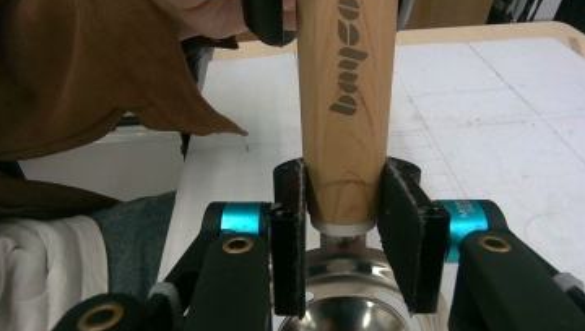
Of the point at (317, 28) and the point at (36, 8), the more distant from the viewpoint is the point at (36, 8).
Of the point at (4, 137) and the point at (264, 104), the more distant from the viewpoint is the point at (264, 104).
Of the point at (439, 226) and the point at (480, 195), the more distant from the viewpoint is the point at (480, 195).
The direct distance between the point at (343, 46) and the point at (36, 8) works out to 0.24 meters.
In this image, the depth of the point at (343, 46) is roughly 0.09 meters.
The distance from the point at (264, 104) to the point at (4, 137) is 0.24 meters.
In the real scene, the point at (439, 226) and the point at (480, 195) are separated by 0.26 meters, point to point.
